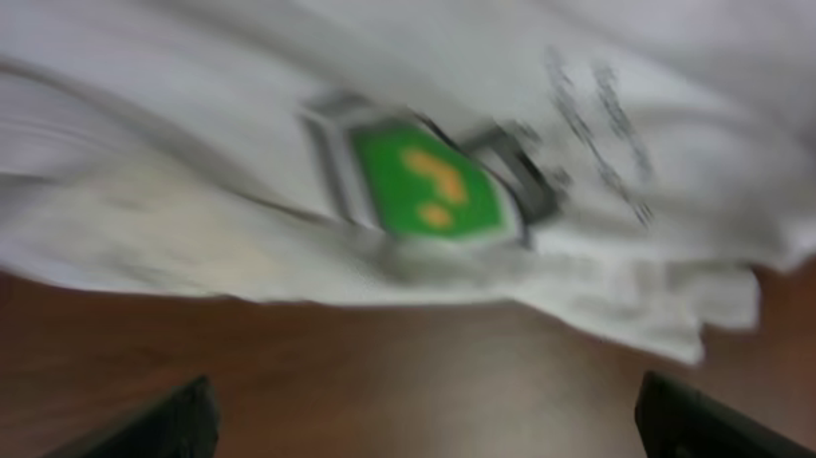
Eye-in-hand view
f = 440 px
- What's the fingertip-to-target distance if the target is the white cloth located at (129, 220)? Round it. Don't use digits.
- Sixteen centimetres
